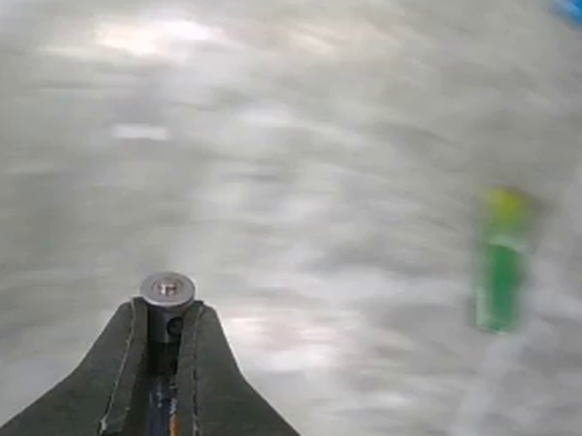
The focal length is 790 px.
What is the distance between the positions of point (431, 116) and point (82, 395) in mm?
164

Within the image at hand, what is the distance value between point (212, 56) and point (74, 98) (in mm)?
52

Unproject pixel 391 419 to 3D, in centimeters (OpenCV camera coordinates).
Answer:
(3.1, 6.4, 25.4)

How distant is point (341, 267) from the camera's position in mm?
250

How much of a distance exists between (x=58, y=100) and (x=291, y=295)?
0.342 ft

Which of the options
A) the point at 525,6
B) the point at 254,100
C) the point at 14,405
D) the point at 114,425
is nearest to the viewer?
the point at 114,425

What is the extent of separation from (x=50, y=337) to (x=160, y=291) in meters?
0.16

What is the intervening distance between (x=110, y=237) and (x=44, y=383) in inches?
2.54

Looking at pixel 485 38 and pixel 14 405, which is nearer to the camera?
pixel 485 38

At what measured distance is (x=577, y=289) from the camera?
23.4cm

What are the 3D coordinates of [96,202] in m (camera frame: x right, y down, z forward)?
(-0.068, -0.006, 0.267)

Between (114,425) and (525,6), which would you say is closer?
(114,425)

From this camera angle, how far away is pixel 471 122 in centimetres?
23.4

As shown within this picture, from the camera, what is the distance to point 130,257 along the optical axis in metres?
0.27

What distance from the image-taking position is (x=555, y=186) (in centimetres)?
23.1

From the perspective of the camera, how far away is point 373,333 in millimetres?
251

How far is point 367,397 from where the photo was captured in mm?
255

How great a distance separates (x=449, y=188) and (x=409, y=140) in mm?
18

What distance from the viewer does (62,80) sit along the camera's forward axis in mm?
263

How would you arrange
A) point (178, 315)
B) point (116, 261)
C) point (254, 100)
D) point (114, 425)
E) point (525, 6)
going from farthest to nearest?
point (116, 261) > point (254, 100) > point (525, 6) > point (178, 315) > point (114, 425)

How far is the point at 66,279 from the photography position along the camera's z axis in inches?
10.82

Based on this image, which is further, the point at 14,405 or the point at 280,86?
the point at 14,405

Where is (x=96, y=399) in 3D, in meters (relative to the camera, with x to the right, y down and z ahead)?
(-0.024, 0.022, 0.094)
